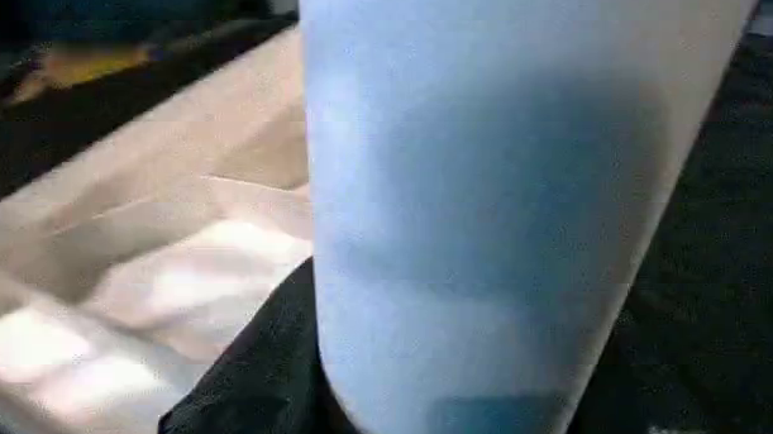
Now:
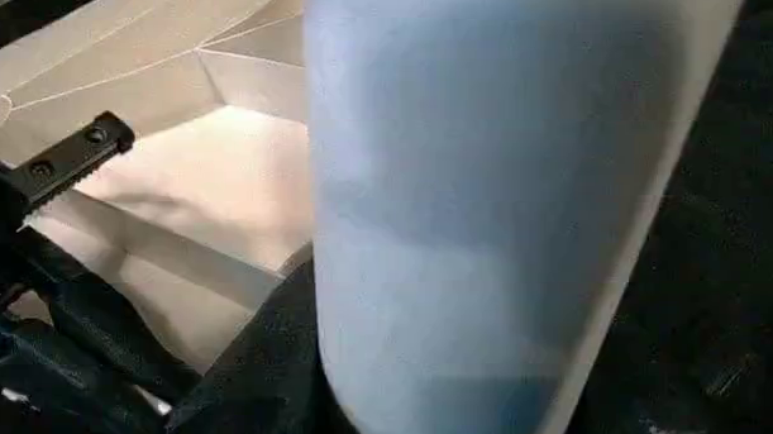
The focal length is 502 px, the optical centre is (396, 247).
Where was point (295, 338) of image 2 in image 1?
on the gripper
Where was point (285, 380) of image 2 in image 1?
on the gripper
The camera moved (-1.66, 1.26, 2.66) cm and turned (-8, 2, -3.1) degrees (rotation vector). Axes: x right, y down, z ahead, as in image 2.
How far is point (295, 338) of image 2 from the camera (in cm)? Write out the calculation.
Same point in image 1: it moves with the camera, so can't triangulate
Depth by eye ≈ 7.2 cm
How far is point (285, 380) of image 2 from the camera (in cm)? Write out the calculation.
Same point in image 1: it moves with the camera, so can't triangulate
Depth by eye ≈ 6.6 cm
